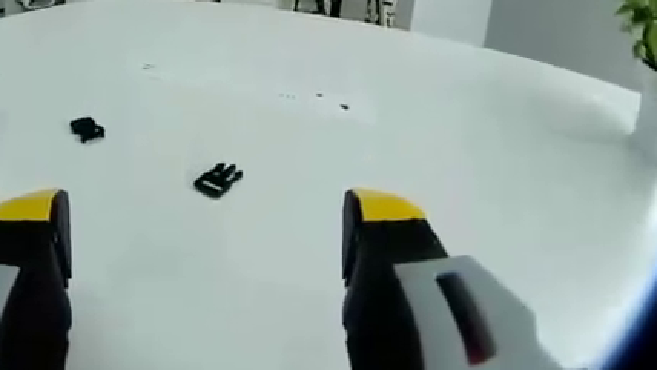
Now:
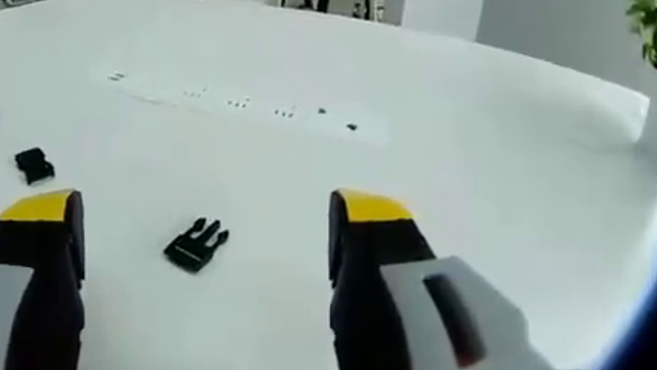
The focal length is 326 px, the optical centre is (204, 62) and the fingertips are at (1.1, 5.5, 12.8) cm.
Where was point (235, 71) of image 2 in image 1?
[248, 66]
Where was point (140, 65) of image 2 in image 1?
[159, 60]
